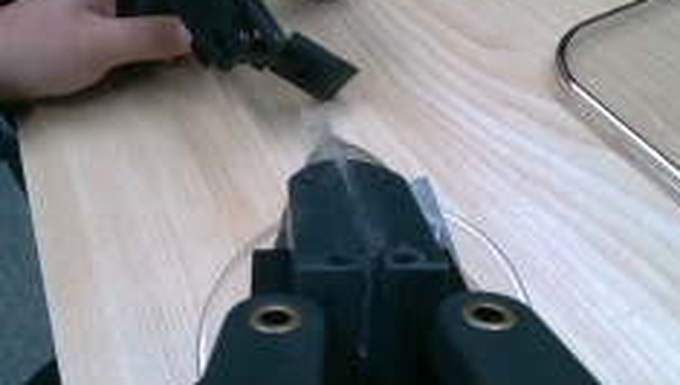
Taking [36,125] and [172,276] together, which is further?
[36,125]

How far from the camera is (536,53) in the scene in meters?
0.33

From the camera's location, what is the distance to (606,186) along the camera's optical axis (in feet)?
0.88

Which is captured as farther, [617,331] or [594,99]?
[594,99]

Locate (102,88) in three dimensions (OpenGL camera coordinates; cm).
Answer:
(-13.8, 6.0, -35.3)

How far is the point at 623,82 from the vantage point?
12.04 inches

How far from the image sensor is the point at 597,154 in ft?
0.92

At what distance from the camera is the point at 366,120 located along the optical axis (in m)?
0.31

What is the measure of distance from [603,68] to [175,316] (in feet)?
0.76

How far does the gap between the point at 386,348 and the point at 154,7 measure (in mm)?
291

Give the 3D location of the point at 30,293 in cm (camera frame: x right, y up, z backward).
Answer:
(-57.0, -18.7, -112.1)

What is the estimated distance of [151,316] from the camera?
25.0 cm

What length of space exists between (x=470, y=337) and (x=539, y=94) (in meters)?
0.26

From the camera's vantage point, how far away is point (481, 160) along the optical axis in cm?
28.5

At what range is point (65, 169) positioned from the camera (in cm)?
31.3

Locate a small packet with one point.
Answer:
(334, 151)

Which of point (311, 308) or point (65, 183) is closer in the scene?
point (311, 308)
